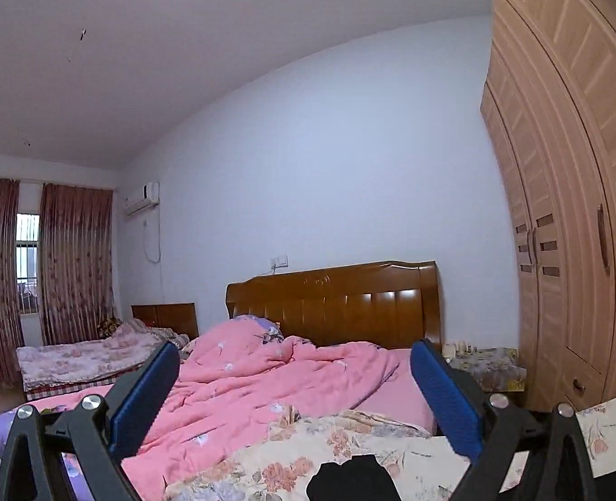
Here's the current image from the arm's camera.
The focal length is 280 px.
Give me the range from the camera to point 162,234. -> Around 309.3 centimeters.
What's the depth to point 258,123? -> I'd say 254.8 centimeters.
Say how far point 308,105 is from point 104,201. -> Somewhere around 333.0 centimeters.
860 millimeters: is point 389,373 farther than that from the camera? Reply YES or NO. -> YES.
